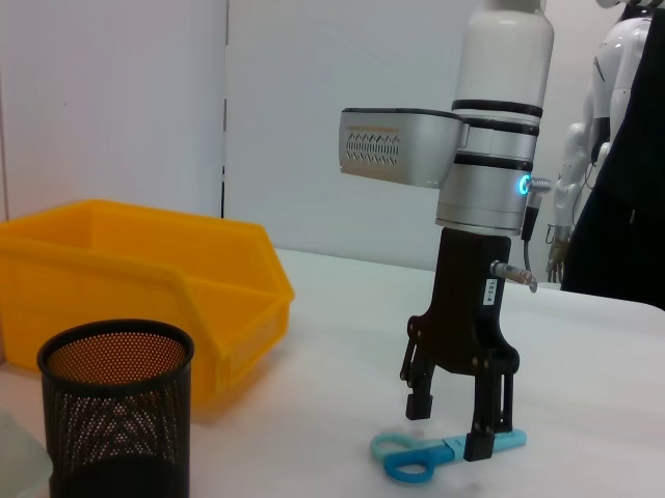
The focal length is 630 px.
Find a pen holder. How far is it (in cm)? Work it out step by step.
Position in the image: (113, 415)
Opposite edges: (44, 408), (190, 408)
Apparent size = 190 - 44 = 146 px
True size ~ 7.6 cm
Distance from the camera = focal length * true size / apparent size = 630 * 7.6 / 146 = 32.8 cm
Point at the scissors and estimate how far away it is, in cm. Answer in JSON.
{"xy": [427, 459], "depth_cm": 43.9}
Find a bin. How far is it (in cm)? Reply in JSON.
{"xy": [125, 270], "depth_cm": 45.6}
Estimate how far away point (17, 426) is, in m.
0.354
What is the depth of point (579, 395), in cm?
55.4
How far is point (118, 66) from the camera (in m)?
0.640
